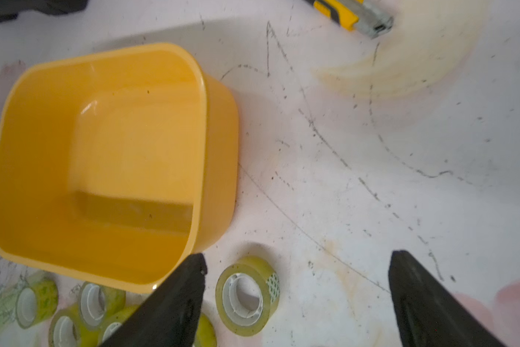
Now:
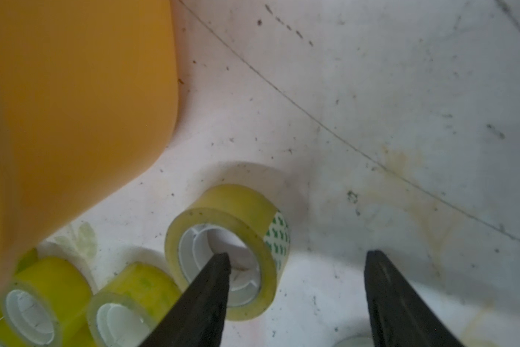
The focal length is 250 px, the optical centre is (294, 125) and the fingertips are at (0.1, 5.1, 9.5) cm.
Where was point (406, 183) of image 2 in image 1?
[334, 257]
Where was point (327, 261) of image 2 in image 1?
[298, 305]
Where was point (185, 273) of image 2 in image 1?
[226, 312]
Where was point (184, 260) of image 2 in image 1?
[225, 303]
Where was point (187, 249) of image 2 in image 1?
[226, 295]
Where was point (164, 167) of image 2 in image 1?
[218, 245]
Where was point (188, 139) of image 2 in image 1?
[233, 229]
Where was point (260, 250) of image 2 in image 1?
[263, 287]
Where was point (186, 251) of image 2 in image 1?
[226, 297]
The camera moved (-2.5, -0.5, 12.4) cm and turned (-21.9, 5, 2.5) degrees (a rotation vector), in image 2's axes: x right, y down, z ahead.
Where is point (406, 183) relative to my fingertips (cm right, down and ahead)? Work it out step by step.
Same point in image 1: (334, 257)
Lens distortion: small
Corrected for the turn = (334, 257) rotated by (21.9, -5, -2.5) degrees = (312, 149)
Parallax in x = 312 - 406 = -94 px
Pixels from centre = 312 - 294 = 18 px
Depth = (focal length * move right - pixels from centre * move ahead) / parallax = (250 * (-2.5) - 18 * 12.4) / (-94) = (-625 - 223.2) / (-94) = -848.2 / (-94) = 9.0 cm
Right of the camera = (x - centre x) * depth / focal length = (406 - 294) * 9.0 / 250 = 4.0 cm
Down from the camera = (y - centre y) * depth / focal length = (183 - 125) * 9.0 / 250 = 2.1 cm
Offset = (right, down, depth) - fingertips = (4.0, 2.1, 9.0) - (0.1, 5.1, 9.5) = (3.9, -3.0, -0.5) cm
Would the fingertips close on that exact spot? no
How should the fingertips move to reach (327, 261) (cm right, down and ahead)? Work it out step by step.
Same point in image 1: (298, 305)
Lens distortion: small, but non-square pixels can throw off triangulation
Depth by eye: about 10.6 cm
Right of the camera: about 1.4 cm
Down from the camera: about 5.4 cm
Offset = (right, down, depth) - fingertips = (1.4, 5.4, 10.6) - (0.1, 5.1, 9.5) = (1.3, 0.3, 1.1) cm
Would the fingertips close on that exact spot? maybe
